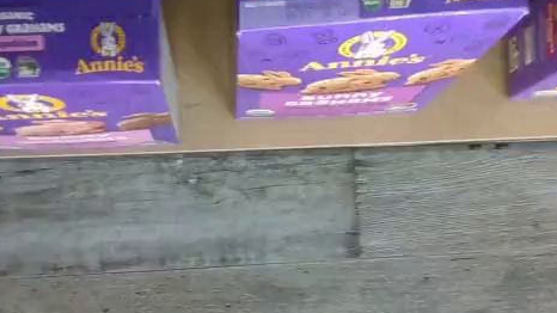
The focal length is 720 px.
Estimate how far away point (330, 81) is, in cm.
43.4
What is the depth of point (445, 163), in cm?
61.0
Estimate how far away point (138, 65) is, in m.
0.339
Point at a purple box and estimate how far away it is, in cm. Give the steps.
Pixel: (357, 24)
Edge pixels: (238, 27), (520, 16)
Apparent size = sqrt((520 - 238)^2 + (27 - 16)^2) = 282 px
Actual size: about 13.6 cm
Depth = focal length * actual size / apparent size = 720 * 13.6 / 282 = 34.7 cm
